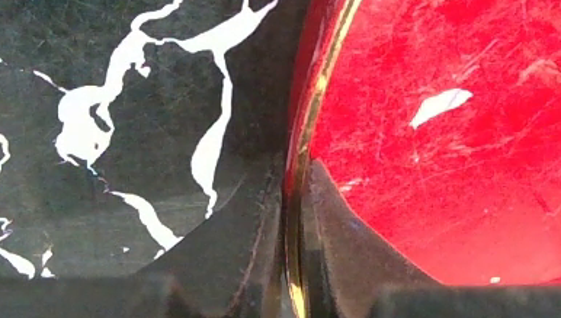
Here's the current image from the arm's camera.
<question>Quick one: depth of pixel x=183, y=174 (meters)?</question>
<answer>0.145 m</answer>
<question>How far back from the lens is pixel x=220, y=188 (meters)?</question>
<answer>0.152 m</answer>
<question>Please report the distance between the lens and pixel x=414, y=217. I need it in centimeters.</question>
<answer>17.5 cm</answer>
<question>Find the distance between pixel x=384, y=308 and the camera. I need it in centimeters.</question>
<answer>3.4 cm</answer>
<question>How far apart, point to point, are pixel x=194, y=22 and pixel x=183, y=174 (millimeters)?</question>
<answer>41 mm</answer>
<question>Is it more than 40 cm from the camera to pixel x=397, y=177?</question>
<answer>No</answer>
